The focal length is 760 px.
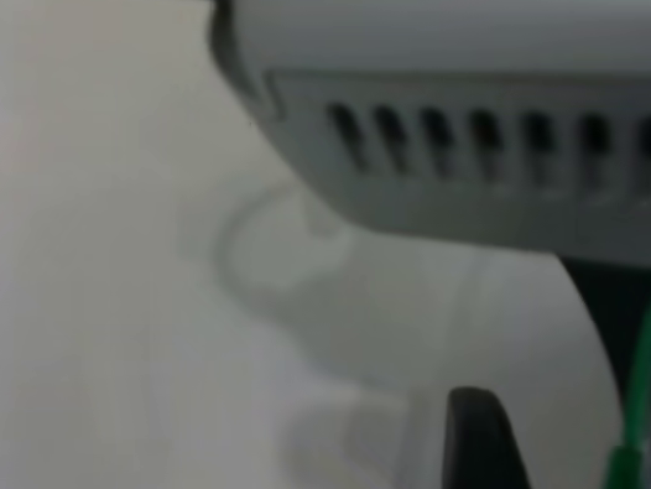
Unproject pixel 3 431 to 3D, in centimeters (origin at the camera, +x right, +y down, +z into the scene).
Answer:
(-11.0, 6.4, 26.1)

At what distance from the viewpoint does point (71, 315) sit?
27.2 cm

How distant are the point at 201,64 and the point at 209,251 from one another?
0.07m

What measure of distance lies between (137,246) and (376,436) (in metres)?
0.11

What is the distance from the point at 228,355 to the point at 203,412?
2.1 centimetres

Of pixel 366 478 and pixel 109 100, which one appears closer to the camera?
pixel 366 478

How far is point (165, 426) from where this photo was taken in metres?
0.26

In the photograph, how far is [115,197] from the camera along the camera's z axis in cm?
28.4

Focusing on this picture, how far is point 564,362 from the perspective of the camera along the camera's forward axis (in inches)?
9.90

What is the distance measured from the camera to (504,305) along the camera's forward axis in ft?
0.85

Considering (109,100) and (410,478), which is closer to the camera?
(410,478)

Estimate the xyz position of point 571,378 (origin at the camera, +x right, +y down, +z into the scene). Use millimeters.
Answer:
(81, 44, 250)

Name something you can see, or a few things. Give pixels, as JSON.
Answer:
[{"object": "darker green slider", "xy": [619, 477]}]

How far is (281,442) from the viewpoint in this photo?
253mm

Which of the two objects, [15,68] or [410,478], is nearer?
[410,478]

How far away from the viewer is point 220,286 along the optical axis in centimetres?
27.0

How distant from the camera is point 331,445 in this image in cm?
25.1

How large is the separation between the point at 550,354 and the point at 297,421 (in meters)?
0.09
